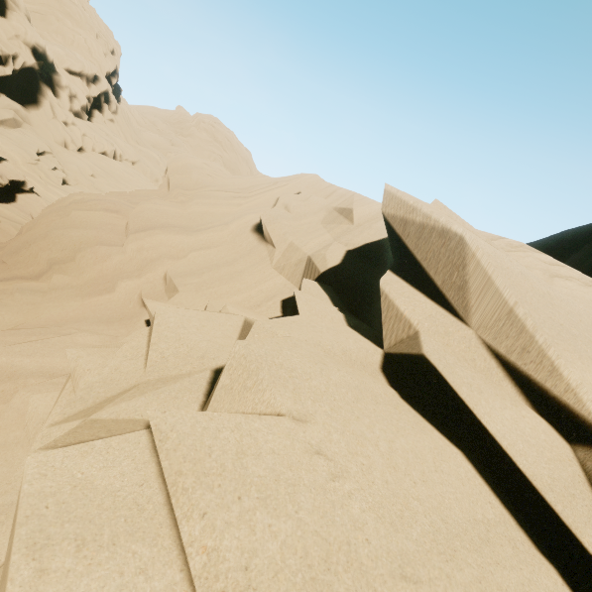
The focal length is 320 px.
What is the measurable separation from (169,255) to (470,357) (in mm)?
5608

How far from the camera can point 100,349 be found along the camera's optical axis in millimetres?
2401

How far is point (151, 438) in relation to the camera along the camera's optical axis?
1.02 metres

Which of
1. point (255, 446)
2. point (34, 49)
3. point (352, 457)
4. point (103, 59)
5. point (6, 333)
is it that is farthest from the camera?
point (103, 59)

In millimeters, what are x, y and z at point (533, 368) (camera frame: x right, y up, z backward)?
(1044, -317, -1409)

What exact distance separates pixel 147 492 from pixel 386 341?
4.62 feet

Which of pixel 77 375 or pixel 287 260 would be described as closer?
pixel 77 375

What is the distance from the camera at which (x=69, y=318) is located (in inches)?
202

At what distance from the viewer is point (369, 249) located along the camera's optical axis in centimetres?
364

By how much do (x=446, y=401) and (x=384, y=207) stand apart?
1.38 meters

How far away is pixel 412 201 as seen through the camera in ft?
6.84

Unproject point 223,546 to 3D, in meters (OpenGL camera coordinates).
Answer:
(-0.15, -0.51, -0.64)

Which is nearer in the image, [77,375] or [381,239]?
[77,375]

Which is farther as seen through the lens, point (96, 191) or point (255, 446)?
point (96, 191)

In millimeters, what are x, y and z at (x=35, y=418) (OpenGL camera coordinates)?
(-2368, -1115, -2854)

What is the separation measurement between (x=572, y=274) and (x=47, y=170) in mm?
25057

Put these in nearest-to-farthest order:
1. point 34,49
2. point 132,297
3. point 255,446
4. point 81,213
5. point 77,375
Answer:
point 255,446 < point 77,375 < point 132,297 < point 81,213 < point 34,49

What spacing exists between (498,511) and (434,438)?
30 cm

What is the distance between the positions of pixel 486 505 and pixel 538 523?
194 millimetres

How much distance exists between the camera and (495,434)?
1.22m

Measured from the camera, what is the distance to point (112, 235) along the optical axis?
687cm

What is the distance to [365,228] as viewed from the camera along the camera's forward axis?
4.08 meters

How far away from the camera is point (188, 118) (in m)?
58.1
